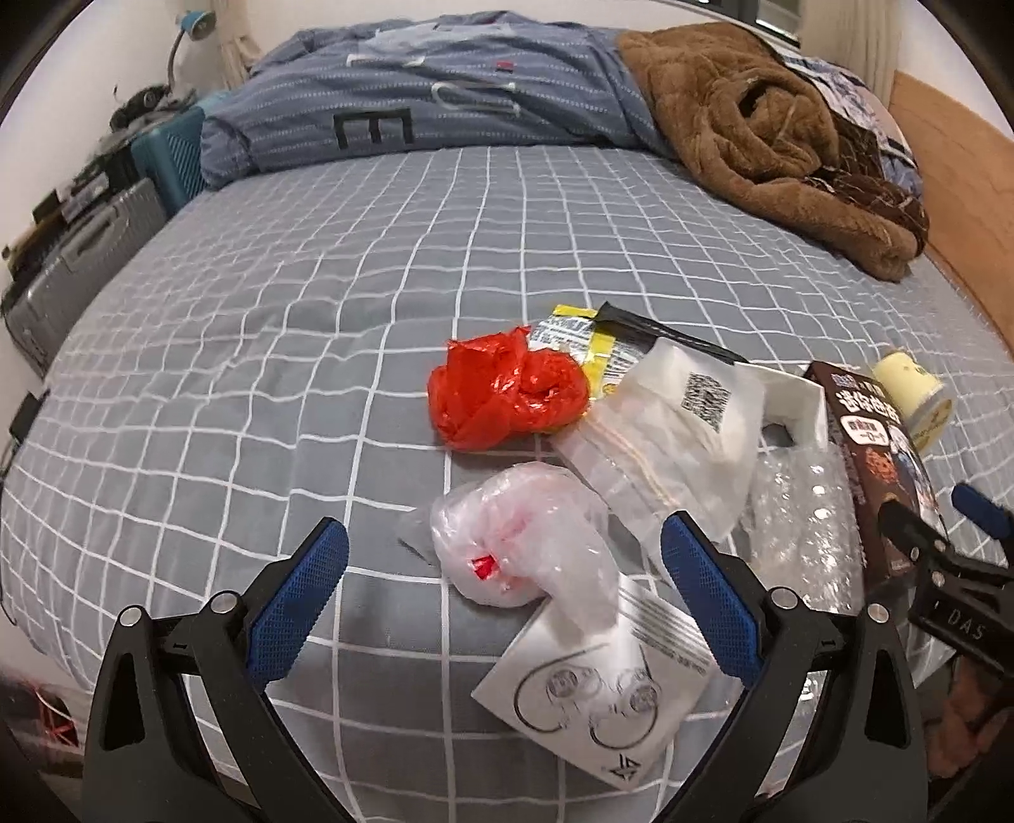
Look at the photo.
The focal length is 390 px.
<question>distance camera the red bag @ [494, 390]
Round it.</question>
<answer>17 cm</answer>
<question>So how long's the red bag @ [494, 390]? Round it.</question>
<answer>7 cm</answer>
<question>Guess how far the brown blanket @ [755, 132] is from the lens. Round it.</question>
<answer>44 cm</answer>
